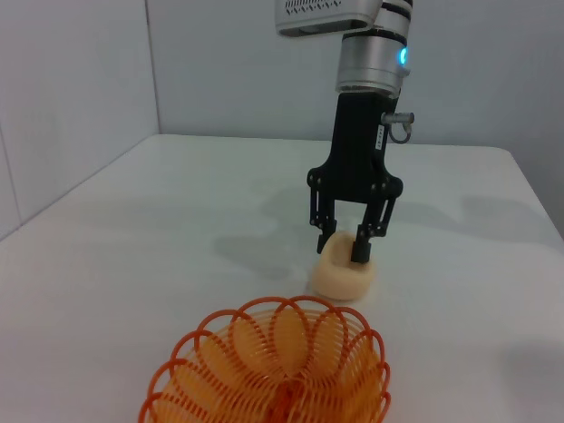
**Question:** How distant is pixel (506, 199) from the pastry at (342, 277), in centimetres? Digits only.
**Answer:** 33.6

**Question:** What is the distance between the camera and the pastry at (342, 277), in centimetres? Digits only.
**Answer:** 48.0

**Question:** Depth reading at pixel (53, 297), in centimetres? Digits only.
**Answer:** 49.3

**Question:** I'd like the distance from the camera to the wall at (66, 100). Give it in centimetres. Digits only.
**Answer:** 68.6

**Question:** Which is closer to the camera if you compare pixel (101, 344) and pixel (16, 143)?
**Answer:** pixel (101, 344)

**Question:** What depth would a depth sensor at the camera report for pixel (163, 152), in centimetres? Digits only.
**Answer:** 87.1

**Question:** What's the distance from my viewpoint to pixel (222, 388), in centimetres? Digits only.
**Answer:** 36.4

